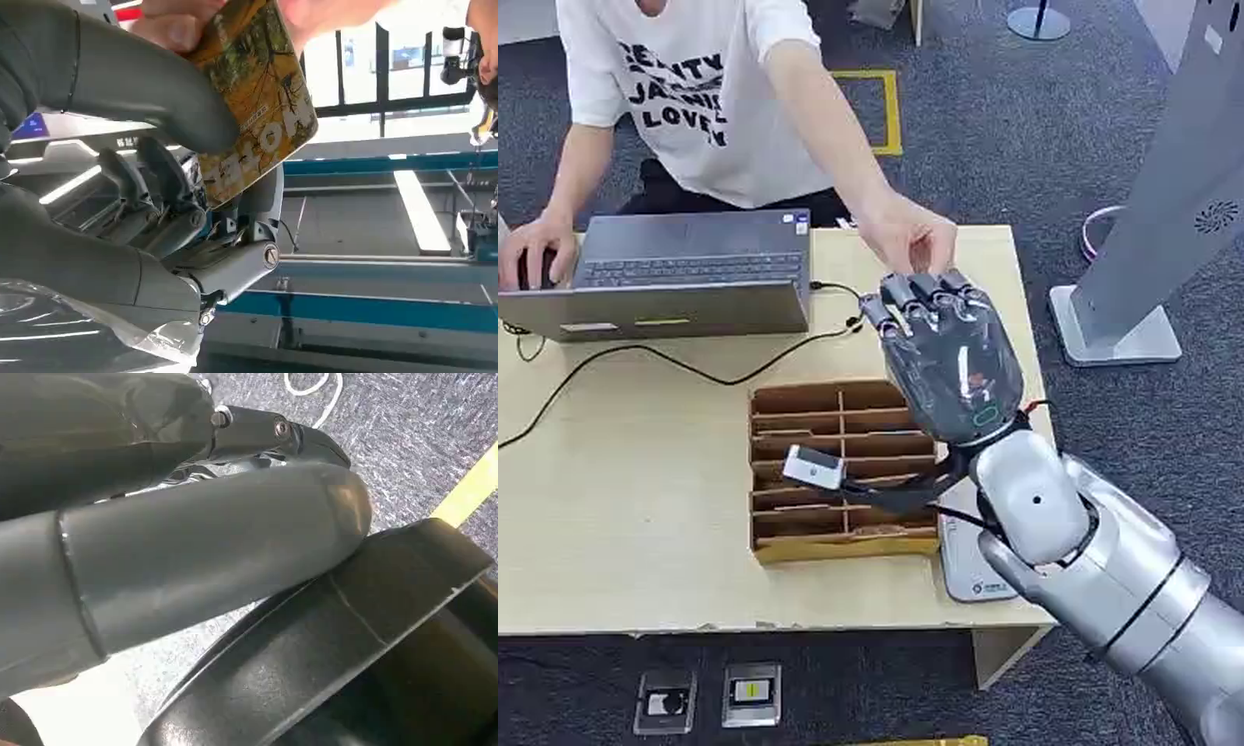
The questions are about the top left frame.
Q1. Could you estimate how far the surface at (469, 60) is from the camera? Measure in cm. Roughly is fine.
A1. 163 cm

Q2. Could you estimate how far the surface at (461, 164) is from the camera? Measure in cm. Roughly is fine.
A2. 359 cm

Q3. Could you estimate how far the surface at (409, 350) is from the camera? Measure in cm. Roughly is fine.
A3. 243 cm

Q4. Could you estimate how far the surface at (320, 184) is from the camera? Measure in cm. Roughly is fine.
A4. 412 cm

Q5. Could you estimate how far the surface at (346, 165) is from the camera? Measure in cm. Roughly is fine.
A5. 389 cm

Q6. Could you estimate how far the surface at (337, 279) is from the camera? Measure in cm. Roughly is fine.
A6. 232 cm

